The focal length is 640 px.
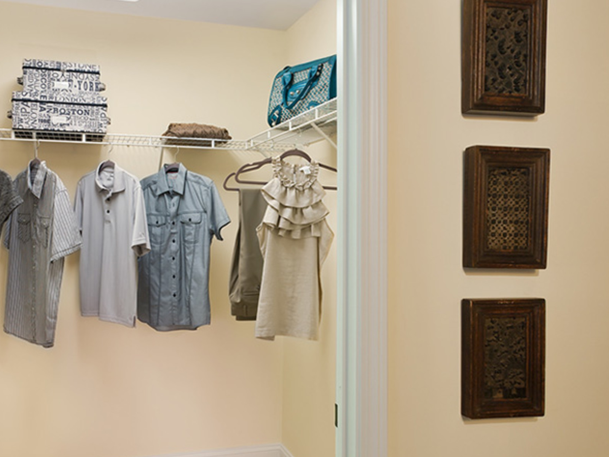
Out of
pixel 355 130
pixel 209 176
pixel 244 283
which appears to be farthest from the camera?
pixel 209 176

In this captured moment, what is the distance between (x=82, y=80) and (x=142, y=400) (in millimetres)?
1769

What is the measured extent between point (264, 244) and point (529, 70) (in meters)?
1.44

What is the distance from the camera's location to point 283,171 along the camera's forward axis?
260cm

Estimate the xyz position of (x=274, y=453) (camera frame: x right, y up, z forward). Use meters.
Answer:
(-0.18, -1.34, 3.82)

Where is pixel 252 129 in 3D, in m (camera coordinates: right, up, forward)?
(-0.31, 0.59, 3.81)

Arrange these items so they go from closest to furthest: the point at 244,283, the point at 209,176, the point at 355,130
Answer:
1. the point at 355,130
2. the point at 244,283
3. the point at 209,176

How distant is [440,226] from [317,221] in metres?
1.20

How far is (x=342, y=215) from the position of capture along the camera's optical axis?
4.69 ft

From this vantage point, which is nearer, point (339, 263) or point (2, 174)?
point (339, 263)

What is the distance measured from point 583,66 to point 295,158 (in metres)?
2.03

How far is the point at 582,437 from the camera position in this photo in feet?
5.09

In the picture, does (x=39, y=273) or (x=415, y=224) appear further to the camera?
(x=39, y=273)

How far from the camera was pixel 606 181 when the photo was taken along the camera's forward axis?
62.4 inches

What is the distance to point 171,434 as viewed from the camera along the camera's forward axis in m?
3.66

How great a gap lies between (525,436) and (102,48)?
2.98 m

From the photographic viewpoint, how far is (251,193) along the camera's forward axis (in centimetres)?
294

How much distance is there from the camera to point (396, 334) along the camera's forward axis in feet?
4.69

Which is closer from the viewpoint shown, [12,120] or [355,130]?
[355,130]

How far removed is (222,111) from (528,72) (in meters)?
2.48

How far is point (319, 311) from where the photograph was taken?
269cm

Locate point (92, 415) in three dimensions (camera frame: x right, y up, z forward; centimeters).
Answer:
(-116, -103, 350)

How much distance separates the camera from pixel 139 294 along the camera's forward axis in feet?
11.0
